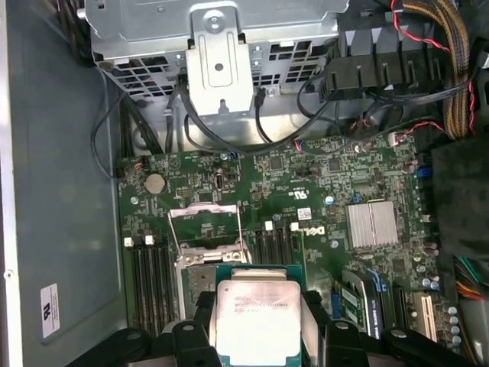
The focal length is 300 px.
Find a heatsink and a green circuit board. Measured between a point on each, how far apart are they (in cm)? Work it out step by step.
Heatsink: pixel (372, 228), depth ≈ 29.2 cm
Green circuit board: pixel (289, 190), depth ≈ 30.5 cm
Gap across the image ≈ 8.7 cm
Depth gap = 30.5 − 29.2 = 1.3 cm
Straight-line distance = √(gap across the image² + depth gap²) = √(8.7² + 1.3²) = 8.8 cm
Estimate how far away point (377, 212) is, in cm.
29.3
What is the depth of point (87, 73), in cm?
27.3
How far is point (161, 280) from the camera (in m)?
0.300
